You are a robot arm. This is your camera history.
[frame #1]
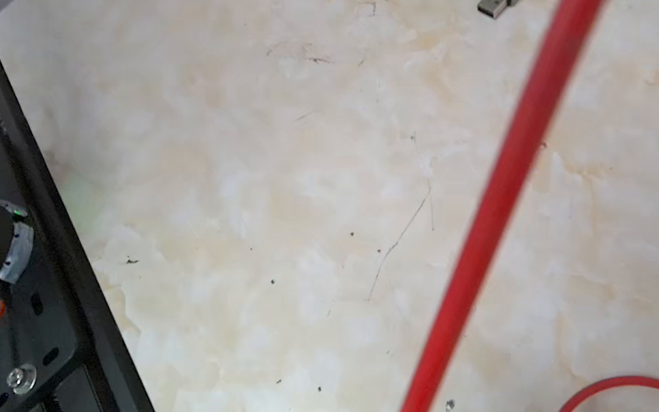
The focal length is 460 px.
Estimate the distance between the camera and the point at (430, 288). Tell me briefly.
212 mm.
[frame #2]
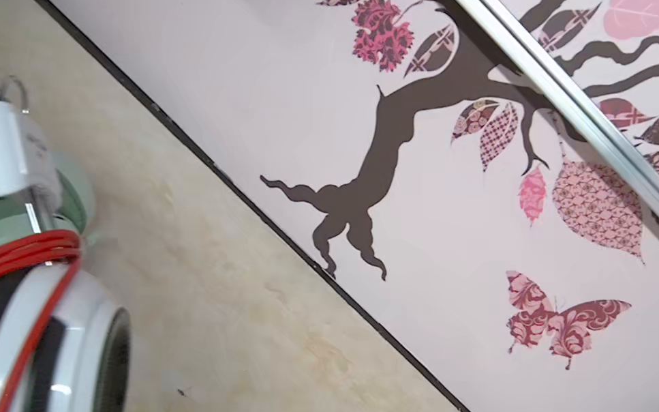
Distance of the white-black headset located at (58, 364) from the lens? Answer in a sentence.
It's about 163 mm away.
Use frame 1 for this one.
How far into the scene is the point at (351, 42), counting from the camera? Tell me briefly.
Around 295 mm.
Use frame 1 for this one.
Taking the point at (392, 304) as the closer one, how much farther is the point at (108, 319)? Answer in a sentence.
That's about 53 mm.
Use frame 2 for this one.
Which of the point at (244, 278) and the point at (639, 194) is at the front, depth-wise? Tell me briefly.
Should be the point at (639, 194).
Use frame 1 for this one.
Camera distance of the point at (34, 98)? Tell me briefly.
Roughly 380 mm.
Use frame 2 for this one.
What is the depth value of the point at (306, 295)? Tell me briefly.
Roughly 679 mm.
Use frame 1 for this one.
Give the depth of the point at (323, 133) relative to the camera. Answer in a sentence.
That's 272 mm.
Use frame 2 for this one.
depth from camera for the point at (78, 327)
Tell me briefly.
Around 173 mm.
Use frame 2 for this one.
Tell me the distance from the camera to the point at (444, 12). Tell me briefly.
Depth: 579 mm.
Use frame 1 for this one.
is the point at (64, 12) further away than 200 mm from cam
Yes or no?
yes
